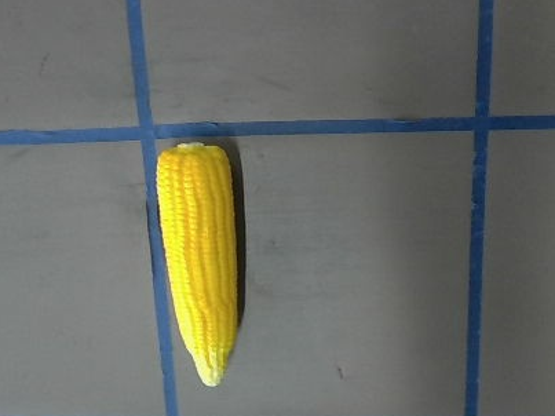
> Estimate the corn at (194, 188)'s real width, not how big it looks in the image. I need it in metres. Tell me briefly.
Edge to edge, the corn at (194, 188) spans 0.047 m.
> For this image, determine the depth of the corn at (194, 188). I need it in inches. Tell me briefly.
The corn at (194, 188) appears at a camera distance of 16.6 in.
